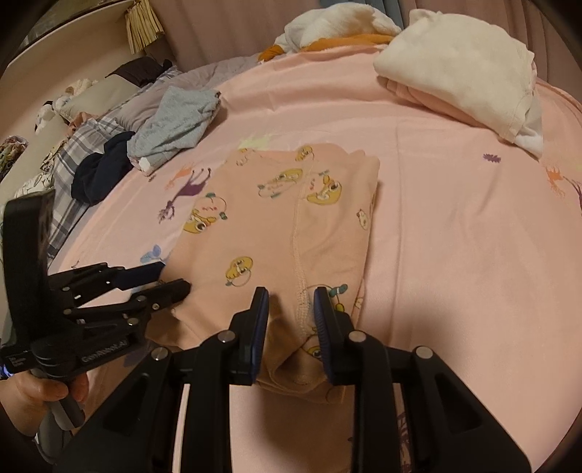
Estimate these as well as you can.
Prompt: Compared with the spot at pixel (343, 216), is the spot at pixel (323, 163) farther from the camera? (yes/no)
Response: Yes

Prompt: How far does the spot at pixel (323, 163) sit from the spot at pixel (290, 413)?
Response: About 21.1 centimeters.

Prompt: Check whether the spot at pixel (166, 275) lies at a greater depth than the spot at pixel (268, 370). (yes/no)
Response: Yes

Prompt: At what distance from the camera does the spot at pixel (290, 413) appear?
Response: About 10.7 centimeters.

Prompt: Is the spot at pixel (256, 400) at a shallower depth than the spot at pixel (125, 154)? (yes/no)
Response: Yes

